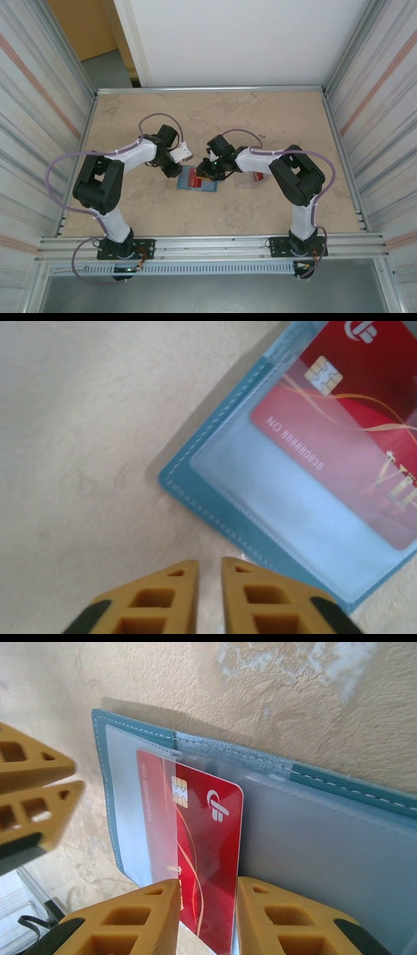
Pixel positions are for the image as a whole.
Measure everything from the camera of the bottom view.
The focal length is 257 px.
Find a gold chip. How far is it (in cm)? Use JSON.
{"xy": [178, 793], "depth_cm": 9.6}
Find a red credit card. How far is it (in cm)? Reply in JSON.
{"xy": [209, 838], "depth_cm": 9.2}
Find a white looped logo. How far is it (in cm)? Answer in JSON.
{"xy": [218, 806], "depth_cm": 8.4}
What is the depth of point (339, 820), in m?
0.07
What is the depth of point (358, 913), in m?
0.07
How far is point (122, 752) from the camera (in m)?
0.12
